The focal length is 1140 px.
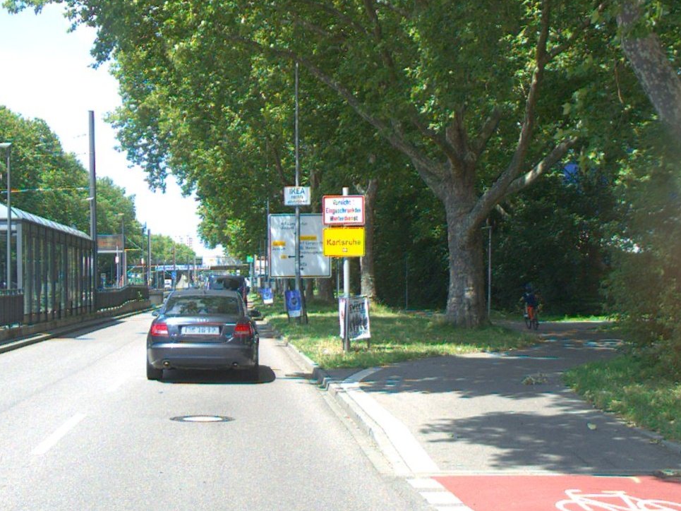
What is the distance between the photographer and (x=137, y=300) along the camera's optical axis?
66005 millimetres

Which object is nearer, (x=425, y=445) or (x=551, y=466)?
(x=551, y=466)

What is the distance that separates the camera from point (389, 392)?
50.7 feet

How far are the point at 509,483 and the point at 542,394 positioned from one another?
5567mm

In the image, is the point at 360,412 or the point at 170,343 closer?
the point at 360,412

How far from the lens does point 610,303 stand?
15.5m

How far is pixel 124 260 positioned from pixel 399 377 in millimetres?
45978

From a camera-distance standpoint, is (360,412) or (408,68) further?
(408,68)

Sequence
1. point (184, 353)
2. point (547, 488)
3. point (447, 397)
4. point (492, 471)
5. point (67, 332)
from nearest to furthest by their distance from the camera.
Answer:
point (547, 488), point (492, 471), point (447, 397), point (184, 353), point (67, 332)

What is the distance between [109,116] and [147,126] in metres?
3.00

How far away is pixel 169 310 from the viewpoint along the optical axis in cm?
1750

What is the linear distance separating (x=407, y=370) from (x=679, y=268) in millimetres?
5339

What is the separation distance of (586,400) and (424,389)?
2406 mm

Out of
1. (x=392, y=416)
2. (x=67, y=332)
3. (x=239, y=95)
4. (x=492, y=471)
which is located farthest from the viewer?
(x=239, y=95)

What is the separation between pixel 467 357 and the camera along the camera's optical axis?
2373 centimetres

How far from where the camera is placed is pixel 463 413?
1314 cm

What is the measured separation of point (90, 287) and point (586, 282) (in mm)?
26360

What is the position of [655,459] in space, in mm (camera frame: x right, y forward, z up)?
(2857, 10657, -1772)

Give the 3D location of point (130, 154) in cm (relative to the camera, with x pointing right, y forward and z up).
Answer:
(-1262, 6795, 584)

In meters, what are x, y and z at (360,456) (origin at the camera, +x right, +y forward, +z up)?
(0.19, 10.74, -1.80)

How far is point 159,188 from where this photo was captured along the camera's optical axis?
67.4 metres

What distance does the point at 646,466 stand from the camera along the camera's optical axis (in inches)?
408

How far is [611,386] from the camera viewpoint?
48.1ft
